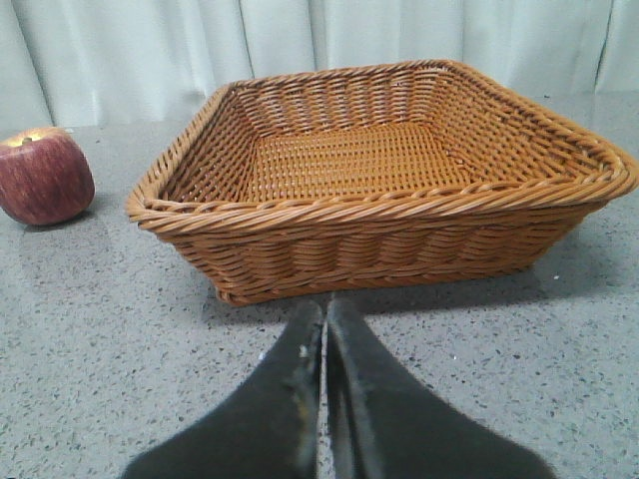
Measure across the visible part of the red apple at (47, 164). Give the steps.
Real size ≈ 7.4 cm
Edges: (47, 127), (47, 225)
Size in the image = 225 − 127 = 98 px
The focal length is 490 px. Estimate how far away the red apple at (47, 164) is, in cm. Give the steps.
Depth = focal length × real size / size in the image = 490 × 7.4 / 98 = 37.0 cm
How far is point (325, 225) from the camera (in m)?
0.213
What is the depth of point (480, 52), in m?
0.622
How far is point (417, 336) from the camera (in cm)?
23.0
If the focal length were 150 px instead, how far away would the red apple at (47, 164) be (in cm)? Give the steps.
Depth = focal length × real size / size in the image = 150 × 7.4 / 98 = 11.3 cm
